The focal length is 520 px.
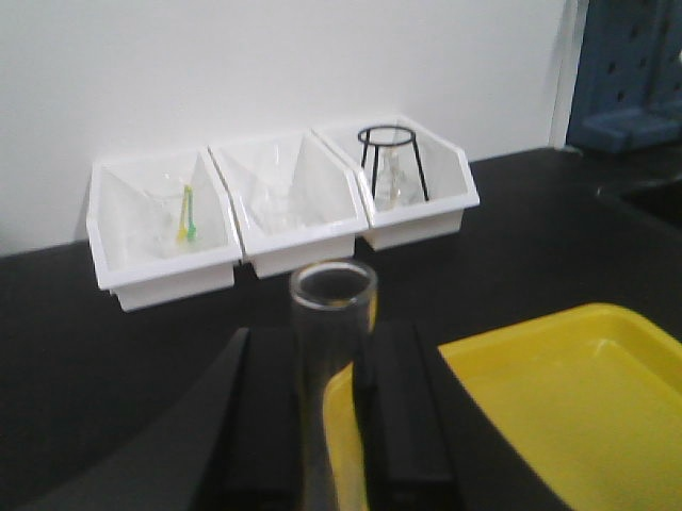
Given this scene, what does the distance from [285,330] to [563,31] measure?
3.087 feet

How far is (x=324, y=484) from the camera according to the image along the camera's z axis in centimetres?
10.5

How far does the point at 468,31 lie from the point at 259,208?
42.5 centimetres

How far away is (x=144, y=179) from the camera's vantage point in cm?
73.5

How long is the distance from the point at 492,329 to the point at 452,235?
194mm

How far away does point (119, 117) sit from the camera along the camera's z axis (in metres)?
0.70

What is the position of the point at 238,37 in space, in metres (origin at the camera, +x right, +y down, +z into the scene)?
(-0.122, -0.263, 0.706)

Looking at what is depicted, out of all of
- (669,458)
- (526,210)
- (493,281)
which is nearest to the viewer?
(669,458)

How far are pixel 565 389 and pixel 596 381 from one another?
0.103 ft

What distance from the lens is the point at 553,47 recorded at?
89.1cm

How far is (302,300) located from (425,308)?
1.643 feet

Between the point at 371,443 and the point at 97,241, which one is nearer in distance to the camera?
the point at 371,443

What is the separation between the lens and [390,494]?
7.2 cm

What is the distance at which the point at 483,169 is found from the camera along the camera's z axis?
35.59 inches

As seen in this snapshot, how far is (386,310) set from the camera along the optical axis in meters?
0.58

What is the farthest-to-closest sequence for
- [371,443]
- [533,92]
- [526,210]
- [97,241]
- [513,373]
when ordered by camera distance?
[533,92] → [526,210] → [97,241] → [513,373] → [371,443]

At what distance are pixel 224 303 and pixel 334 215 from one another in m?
0.19

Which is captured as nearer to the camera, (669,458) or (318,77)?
(669,458)

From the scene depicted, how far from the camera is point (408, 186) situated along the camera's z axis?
761 millimetres

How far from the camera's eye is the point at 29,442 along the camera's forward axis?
18.03 inches

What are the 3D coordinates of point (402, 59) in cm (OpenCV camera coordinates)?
(11.1, -26.7, 80.5)

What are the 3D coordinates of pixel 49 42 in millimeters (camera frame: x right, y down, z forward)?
(-334, -230, 633)

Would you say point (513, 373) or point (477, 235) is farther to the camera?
point (477, 235)
